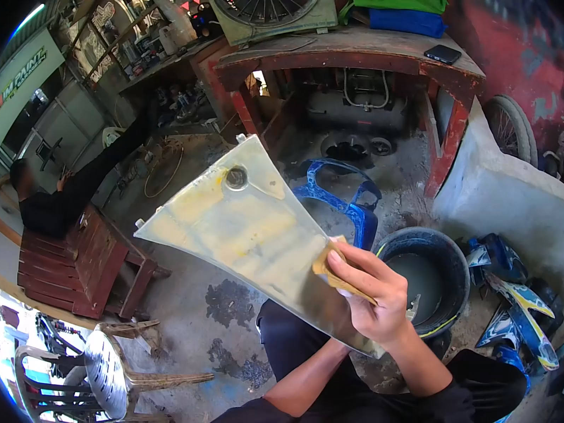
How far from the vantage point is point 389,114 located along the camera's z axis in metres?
0.819

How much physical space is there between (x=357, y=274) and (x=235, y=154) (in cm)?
14.7

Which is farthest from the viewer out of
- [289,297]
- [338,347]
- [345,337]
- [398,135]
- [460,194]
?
[398,135]

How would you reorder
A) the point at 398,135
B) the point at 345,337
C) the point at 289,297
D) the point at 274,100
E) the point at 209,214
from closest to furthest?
the point at 209,214 → the point at 289,297 → the point at 345,337 → the point at 398,135 → the point at 274,100

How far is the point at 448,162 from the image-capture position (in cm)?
57.3

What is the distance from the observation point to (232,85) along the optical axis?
2.090 ft

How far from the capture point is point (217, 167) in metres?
0.141

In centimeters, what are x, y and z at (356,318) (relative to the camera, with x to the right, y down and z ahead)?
(7.6, 11.1, 19.6)

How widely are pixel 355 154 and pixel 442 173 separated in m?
0.483

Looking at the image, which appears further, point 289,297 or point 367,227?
point 367,227

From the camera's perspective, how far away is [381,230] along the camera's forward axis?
843 millimetres

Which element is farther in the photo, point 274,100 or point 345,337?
point 274,100

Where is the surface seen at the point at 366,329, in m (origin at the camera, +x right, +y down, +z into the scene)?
(0.089, 0.125, 0.194)

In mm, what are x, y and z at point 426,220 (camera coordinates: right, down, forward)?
(610, 35, 771)

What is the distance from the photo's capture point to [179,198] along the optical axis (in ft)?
0.437

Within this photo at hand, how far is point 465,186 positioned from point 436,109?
52.8 centimetres

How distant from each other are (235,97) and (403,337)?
2.670 feet

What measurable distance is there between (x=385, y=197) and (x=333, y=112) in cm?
46.9

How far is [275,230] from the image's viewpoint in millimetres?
165

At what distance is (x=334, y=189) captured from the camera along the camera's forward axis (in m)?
1.023

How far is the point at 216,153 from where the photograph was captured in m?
1.426

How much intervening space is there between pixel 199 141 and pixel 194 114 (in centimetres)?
43.4

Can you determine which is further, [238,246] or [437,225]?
[437,225]
